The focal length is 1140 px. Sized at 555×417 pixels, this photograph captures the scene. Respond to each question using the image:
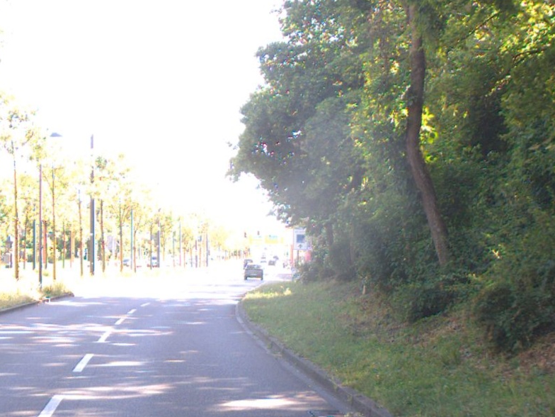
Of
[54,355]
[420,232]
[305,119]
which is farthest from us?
[305,119]

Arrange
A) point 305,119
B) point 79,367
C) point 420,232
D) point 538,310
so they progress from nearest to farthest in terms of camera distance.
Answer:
point 538,310
point 79,367
point 420,232
point 305,119

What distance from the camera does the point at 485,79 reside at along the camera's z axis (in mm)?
25515

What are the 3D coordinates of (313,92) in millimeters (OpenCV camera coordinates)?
(1128, -3496, 36840)

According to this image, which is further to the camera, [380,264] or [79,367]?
[380,264]

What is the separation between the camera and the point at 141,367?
55.3 feet

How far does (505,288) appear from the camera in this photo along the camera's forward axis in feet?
44.7

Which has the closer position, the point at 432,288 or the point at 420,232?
the point at 432,288

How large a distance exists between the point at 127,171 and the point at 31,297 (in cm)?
3332

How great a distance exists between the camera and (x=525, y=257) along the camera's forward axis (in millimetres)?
15385

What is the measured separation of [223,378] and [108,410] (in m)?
3.85

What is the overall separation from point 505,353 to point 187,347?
857 centimetres

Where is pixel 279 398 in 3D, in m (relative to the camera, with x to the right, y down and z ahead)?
(0.02, 2.10, 13.30)

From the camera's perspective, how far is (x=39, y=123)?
41.3 meters

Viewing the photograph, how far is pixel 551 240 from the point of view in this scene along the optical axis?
49.6 ft

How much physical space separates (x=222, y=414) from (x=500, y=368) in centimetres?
334

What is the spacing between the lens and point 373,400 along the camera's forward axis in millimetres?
12160

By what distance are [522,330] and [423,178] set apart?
6.10 meters

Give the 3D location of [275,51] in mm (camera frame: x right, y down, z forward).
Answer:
(-84, -5088, 39480)

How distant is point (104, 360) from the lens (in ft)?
58.1

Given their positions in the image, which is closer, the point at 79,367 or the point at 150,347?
the point at 79,367

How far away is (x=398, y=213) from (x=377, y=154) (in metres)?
2.72

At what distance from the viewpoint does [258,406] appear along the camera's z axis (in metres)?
12.6
